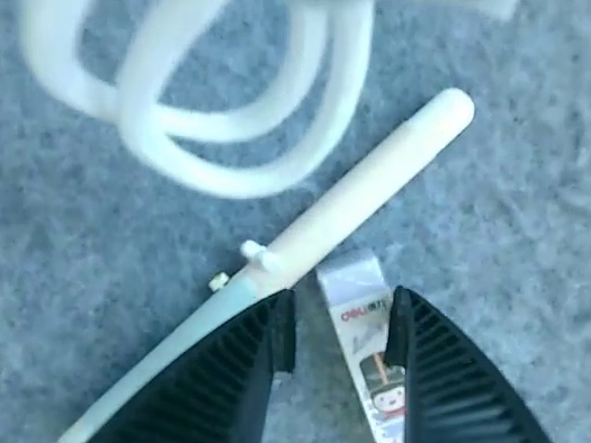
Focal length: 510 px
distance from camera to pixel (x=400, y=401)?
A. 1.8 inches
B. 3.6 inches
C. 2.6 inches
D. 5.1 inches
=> D
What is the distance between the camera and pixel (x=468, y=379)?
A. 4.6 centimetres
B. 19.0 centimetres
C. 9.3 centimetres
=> C
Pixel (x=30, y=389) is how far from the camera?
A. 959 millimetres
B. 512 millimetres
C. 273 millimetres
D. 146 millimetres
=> D
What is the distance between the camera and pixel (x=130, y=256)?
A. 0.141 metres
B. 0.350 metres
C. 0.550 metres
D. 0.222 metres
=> A
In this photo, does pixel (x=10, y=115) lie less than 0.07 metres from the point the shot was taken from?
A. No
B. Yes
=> A
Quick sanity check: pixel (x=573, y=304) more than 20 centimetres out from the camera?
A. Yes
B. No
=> B
